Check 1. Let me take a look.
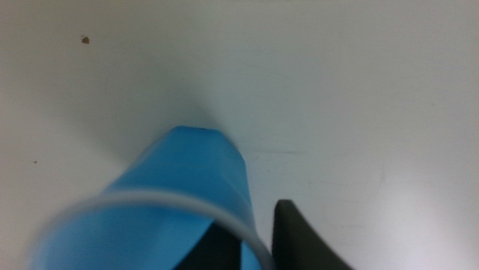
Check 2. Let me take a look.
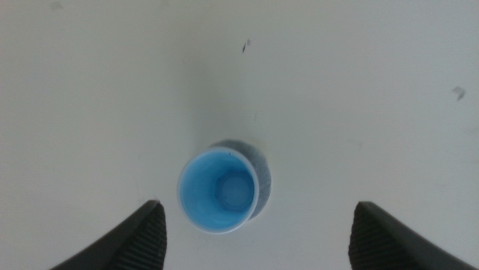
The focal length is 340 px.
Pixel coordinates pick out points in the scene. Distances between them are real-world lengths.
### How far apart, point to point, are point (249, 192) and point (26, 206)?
Approximately 26.8 cm

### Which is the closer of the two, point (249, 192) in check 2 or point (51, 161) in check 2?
Point (249, 192) in check 2

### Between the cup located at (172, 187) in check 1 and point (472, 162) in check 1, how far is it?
Approximately 13.6 cm

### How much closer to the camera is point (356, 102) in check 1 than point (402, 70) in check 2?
19.5 cm

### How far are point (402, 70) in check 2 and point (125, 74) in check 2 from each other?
Approximately 30.5 cm

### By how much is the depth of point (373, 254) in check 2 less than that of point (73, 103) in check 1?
4.8 cm

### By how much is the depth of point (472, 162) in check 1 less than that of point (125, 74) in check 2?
24.9 cm

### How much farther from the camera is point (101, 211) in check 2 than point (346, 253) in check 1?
20.9 cm

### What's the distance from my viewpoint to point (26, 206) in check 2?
Approximately 40.2 cm

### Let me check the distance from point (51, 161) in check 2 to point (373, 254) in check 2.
Approximately 40.1 cm

